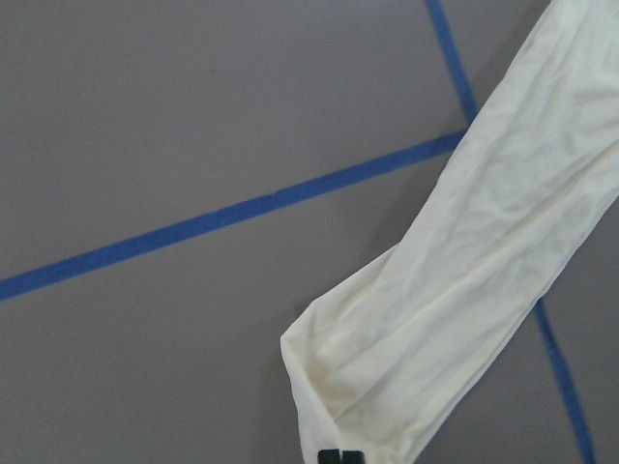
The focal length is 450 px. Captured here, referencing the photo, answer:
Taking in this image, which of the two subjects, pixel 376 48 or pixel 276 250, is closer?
pixel 276 250

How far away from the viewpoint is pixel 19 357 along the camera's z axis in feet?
0.752

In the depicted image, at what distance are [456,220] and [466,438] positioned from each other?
0.427 feet

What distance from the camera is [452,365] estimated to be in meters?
0.261

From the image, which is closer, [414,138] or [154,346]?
[154,346]

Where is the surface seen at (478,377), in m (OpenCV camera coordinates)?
(0.100, 0.085, 0.268)

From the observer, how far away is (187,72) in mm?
263

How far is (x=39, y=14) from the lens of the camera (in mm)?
253

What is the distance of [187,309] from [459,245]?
6.33 inches

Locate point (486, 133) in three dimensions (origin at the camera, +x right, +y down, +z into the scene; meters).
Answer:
(0.108, -0.061, 0.274)

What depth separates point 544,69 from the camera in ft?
0.933

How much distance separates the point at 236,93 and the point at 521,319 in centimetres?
22.2

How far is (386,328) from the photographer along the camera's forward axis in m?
0.252

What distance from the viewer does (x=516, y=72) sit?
282mm

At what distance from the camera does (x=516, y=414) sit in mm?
279

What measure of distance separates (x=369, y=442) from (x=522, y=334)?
0.121 metres

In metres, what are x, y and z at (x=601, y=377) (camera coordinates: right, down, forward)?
(0.190, 0.093, 0.292)

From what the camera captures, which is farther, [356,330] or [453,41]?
[453,41]

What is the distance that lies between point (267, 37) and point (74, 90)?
0.115m

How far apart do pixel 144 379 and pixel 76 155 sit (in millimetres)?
127

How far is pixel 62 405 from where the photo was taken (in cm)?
23.0

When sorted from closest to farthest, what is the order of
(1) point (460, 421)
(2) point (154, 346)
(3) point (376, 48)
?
(2) point (154, 346) < (1) point (460, 421) < (3) point (376, 48)

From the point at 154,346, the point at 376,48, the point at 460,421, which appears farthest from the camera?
the point at 376,48
